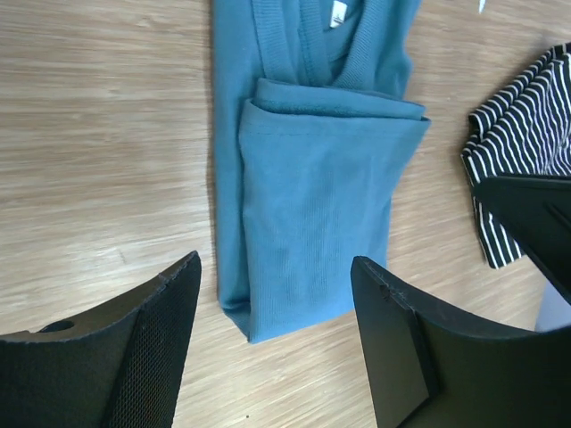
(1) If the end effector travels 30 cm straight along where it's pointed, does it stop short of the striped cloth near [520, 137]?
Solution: No.
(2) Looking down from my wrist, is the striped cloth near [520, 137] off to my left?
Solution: No.
